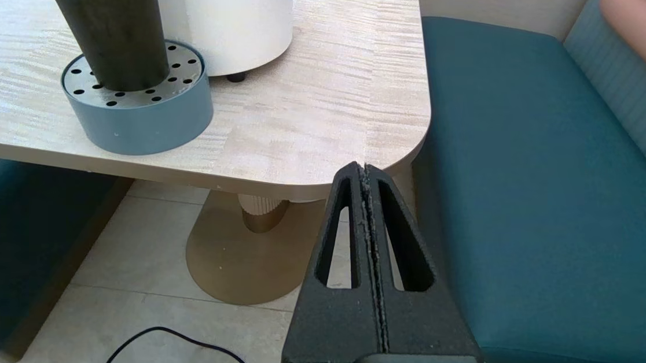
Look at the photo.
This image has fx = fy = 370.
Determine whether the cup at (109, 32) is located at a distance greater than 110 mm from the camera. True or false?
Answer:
True.
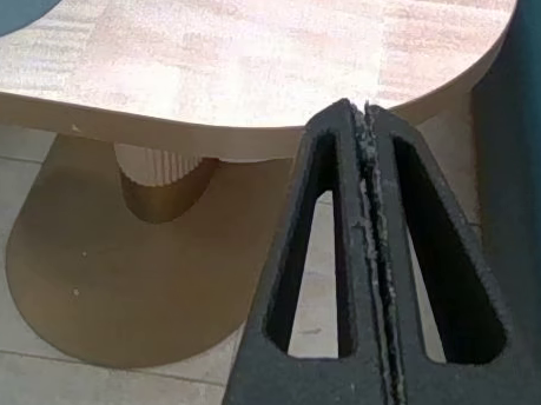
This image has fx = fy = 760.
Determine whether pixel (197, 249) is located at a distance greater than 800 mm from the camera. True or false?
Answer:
True.
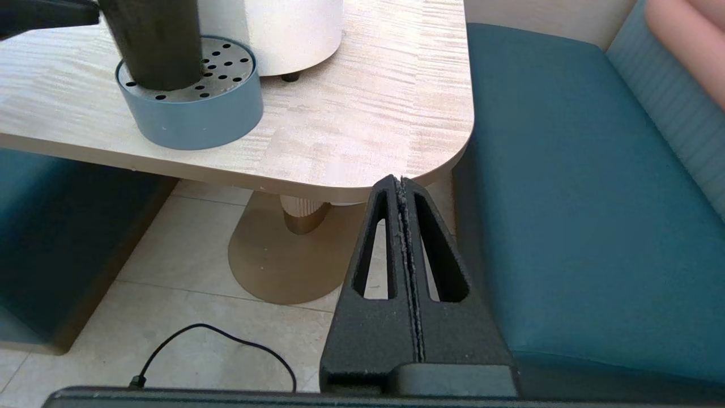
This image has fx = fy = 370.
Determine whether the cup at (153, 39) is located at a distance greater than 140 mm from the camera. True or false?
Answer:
True.
